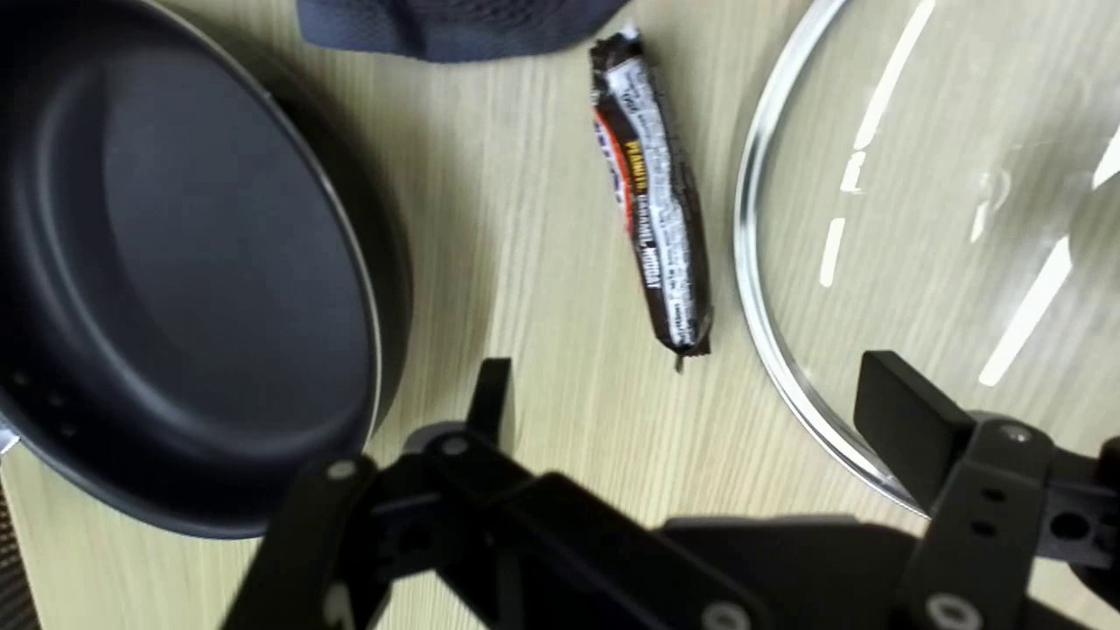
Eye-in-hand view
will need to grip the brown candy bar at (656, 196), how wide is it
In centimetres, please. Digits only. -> 3.2
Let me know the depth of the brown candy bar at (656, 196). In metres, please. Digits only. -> 0.253
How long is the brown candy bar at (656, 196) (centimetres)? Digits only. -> 13.5
